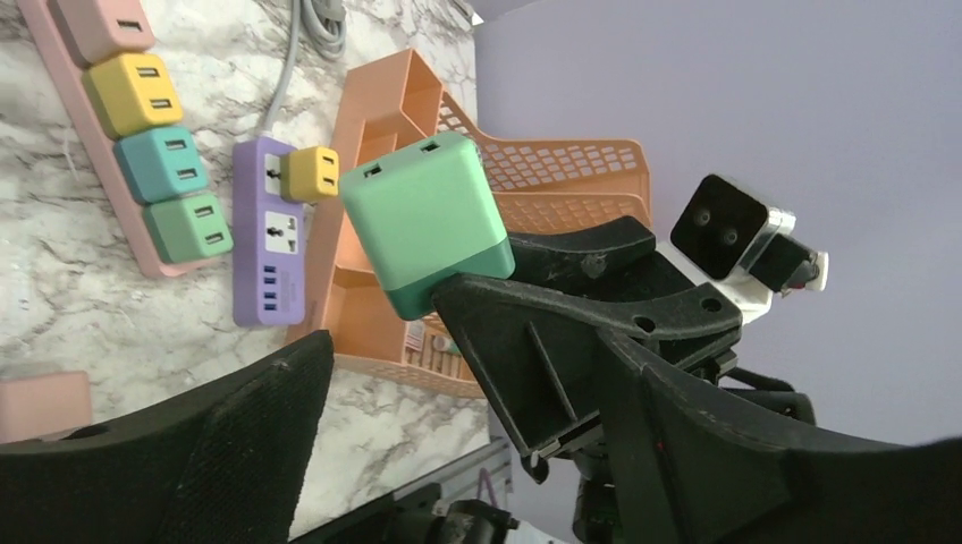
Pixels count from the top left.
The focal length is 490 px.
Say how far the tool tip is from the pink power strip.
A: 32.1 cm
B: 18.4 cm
A: 32.1 cm
